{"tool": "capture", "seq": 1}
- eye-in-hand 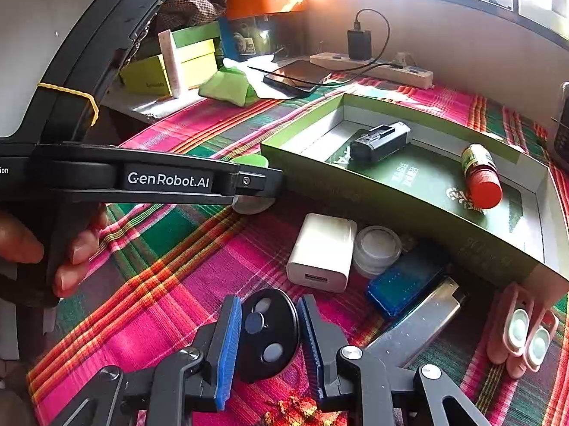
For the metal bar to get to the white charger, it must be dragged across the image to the left.
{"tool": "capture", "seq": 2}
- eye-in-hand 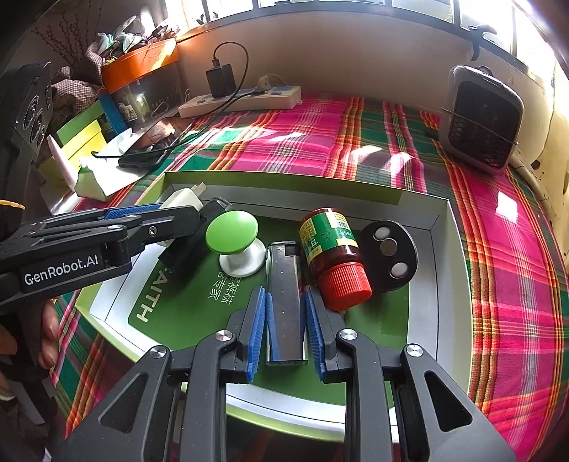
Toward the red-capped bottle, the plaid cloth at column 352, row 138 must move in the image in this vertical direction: down.
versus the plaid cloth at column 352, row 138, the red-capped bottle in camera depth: closer
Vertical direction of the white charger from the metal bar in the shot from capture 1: up
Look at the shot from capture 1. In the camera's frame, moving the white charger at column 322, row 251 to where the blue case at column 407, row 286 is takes 1.7 inches right, 0.7 inches down and 0.6 inches back.
